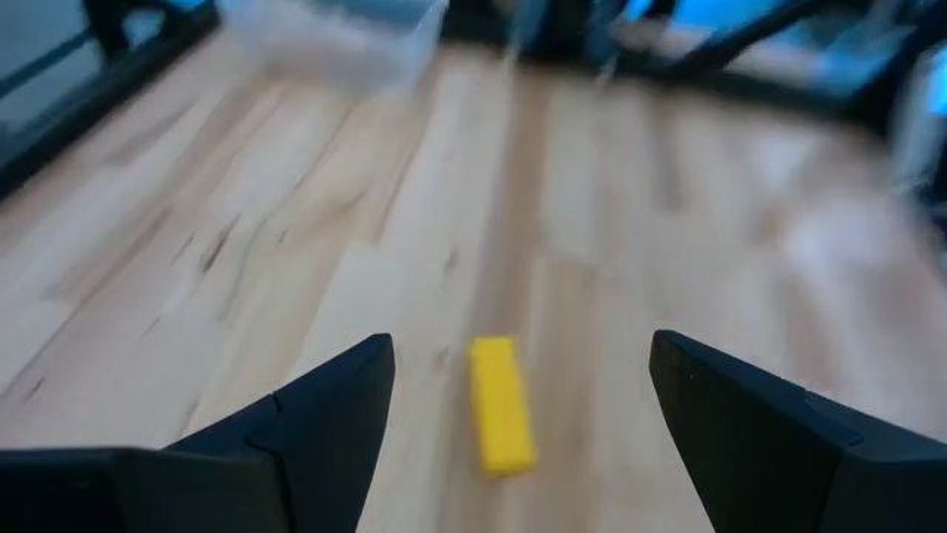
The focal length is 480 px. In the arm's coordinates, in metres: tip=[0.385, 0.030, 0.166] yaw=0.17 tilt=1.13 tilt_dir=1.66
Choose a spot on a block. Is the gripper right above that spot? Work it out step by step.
Block: at (500, 403)
Spot straight below the gripper: below the image
Gap right in the image ≈ 0.024 m
Gap up in the image ≈ 0.066 m
Image right, in the arm's axes = (cos(yaw), sin(yaw)) = (cos(0.17), sin(0.17)) = (0.986, 0.169)
Image up, in the arm's axes = (-sin(yaw), cos(yaw)) = (-0.169, 0.986)
Move = gap right * image right + gap up * image up = 0.024 * (0.986, 0.169) + 0.066 * (-0.169, 0.986) = (0.013, 0.069) m
New position = tip + move = (0.385, 0.030) + (0.013, 0.069) = (0.398, 0.099) m
Length of the move = sqrt(0.013^2 + 0.069^2) = 0.070 m
Lined up (within 0.02 m)? 0.070 >= 0.02, so no
